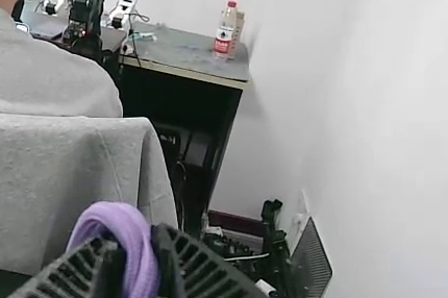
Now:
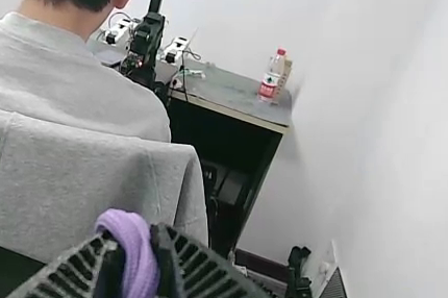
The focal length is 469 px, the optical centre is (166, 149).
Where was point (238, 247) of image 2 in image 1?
[210, 208]
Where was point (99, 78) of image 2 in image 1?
[32, 54]
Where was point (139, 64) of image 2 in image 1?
[82, 33]
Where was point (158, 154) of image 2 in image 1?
[110, 132]
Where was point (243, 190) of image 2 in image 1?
[209, 150]
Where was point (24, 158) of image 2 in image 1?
out of view
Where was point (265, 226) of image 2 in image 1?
[234, 183]
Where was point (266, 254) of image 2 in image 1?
[239, 212]
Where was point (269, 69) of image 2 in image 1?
[221, 23]
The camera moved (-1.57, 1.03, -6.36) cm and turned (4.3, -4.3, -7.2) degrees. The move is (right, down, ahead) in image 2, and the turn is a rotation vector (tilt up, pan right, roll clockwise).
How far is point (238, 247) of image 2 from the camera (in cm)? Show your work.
Same point in image 1: (210, 208)
Lens distortion: small
With the camera's turn undone = (210, 208) rotated by (-4.3, 4.3, 7.2) degrees = (236, 252)
Parallax in y = 252 - 247 = 5 px, too small to triangulate
Depth ≈ 243.9 cm
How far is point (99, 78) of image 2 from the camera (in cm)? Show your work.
Same point in image 1: (32, 54)
Lens distortion: small
With the camera's turn undone = (32, 54) rotated by (-4.3, 4.3, 7.2) degrees = (81, 78)
Parallax in x = 81 - 99 = -18 px
Pixels from centre = 81 - 166 = -85 px
Depth = (focal length * move right - pixels from centre * move ahead) / parallax = (469 * (-1.57) - (-85) * (-6.36)) / (-18) = (-736.33 - 540.6) / (-18) = -1276.93 / (-18) = 70.9 cm
